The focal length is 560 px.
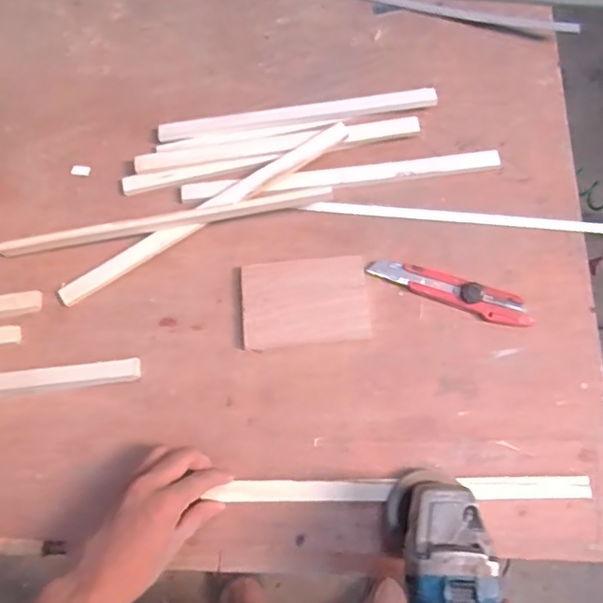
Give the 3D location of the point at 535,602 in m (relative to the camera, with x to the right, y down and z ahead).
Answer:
(0.522, 0.672, 1.244)

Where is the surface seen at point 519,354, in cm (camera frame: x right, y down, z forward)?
(21.4, 5.2, 54.8)

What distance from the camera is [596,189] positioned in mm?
1418

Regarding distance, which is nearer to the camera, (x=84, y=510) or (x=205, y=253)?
(x=84, y=510)

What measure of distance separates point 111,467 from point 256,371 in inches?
6.47

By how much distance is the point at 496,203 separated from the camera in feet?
1.994

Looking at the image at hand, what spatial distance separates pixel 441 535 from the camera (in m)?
0.409

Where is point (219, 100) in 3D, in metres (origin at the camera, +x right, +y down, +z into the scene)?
(-0.097, -0.240, 0.665)

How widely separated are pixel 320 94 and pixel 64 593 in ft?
1.837

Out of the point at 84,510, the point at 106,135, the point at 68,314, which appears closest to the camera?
the point at 84,510

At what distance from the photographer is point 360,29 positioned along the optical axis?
0.681 metres

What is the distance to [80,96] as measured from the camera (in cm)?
66.8

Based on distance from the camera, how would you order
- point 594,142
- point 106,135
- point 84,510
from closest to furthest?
point 84,510, point 106,135, point 594,142

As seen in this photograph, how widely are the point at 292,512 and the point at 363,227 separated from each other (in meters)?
0.295

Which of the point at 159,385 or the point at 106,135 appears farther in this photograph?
the point at 106,135

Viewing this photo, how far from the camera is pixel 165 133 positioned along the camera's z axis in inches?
24.92

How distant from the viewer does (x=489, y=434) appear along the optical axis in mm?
527

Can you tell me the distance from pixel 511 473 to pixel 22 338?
502mm

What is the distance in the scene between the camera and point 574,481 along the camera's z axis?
1.654 ft

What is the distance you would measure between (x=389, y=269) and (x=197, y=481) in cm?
27.9

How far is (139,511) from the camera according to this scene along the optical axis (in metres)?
0.441

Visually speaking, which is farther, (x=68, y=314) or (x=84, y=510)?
(x=68, y=314)

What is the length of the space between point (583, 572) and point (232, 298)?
1.139m
